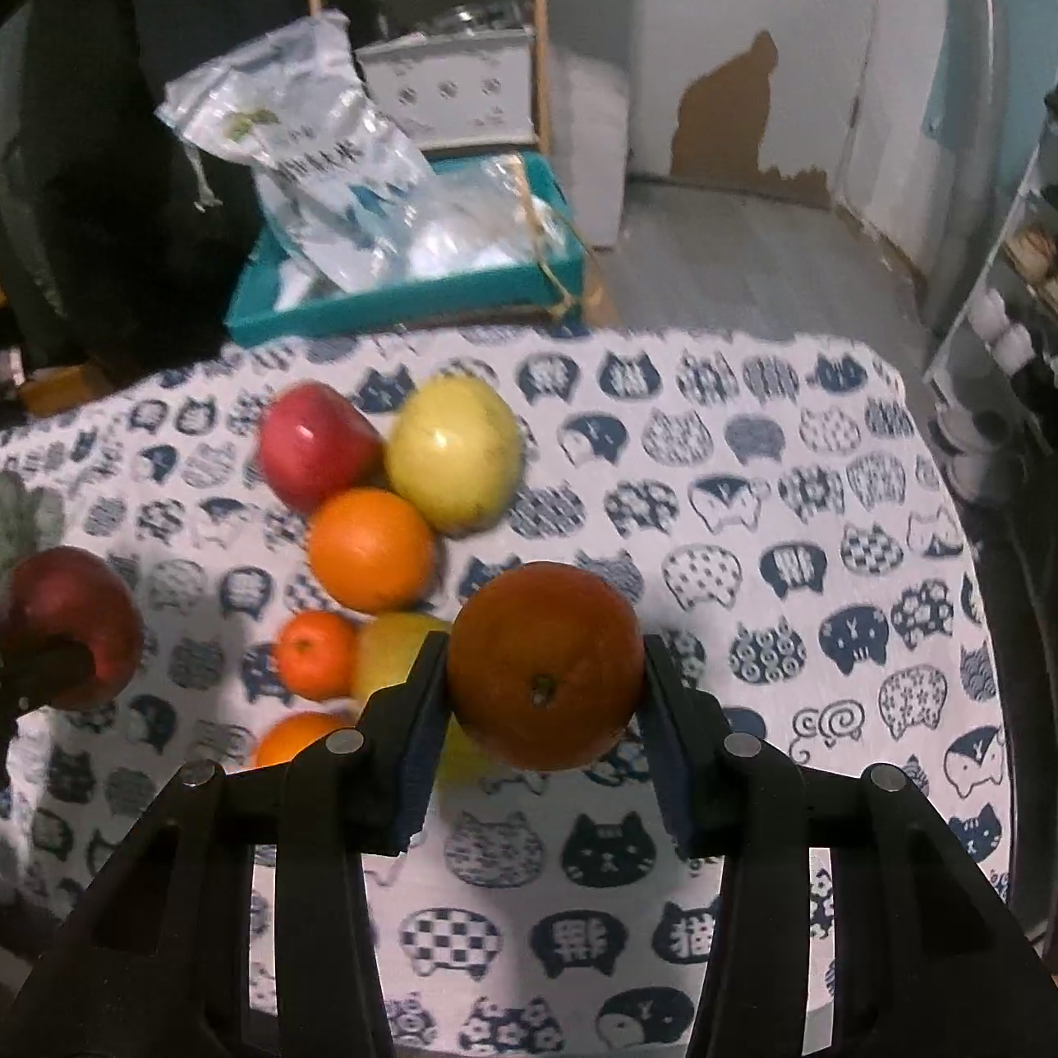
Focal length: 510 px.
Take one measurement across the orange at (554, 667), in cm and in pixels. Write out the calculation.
Physical span ≈ 3.9 cm
Endpoints: (446, 667), (643, 667)
Apparent span = 643 - 446 = 197 px
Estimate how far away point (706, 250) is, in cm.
107.7
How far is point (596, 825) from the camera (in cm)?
19.6
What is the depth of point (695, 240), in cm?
110.2
